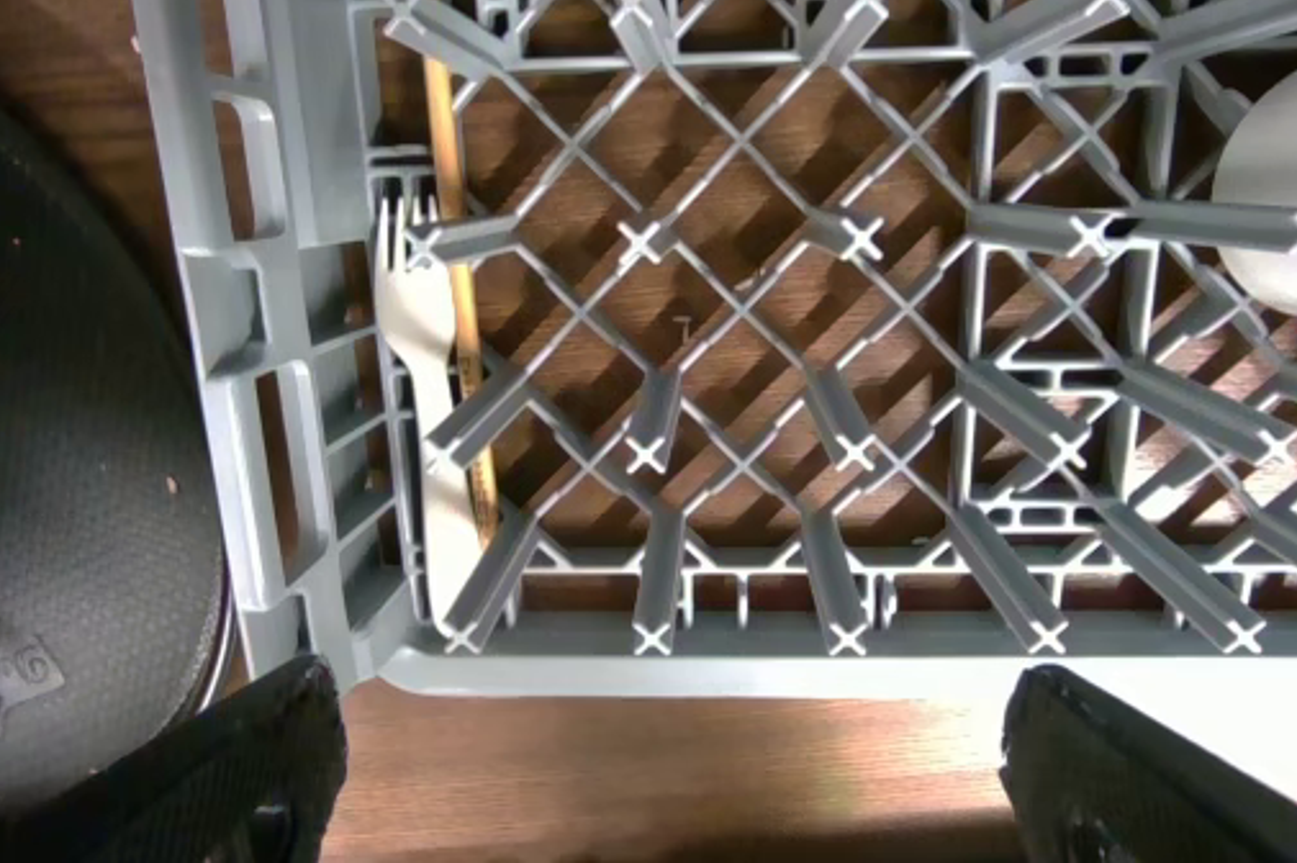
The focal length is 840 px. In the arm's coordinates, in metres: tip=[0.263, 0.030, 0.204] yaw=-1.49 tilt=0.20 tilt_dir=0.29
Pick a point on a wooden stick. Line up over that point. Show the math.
Wooden stick: pixel (440, 96)
Where the gripper would land: (704, 359)
Offset right in the image ≈ -0.083 m
Offset up in the image ≈ 0.089 m
Image right, in the arm's axes = (cos(yaw), sin(yaw)) = (cos(-1.49), sin(-1.49)) = (0.081, -0.997)
Image up, in the arm's axes = (-sin(yaw), cos(yaw)) = (0.997, 0.081)
Move = offset right × image right + offset up × image up = -0.083 × (0.081, -0.997) + 0.089 × (0.997, 0.081) = (0.082, 0.090) m
Goal = tip + move = (0.263, 0.030) + (0.082, 0.090) = (0.345, 0.120) m
Distance to move = √(0.082² + 0.090²) = 0.122 m
Lined up before moving (within 0.02 m)? 0.122 ≥ 0.02, so no
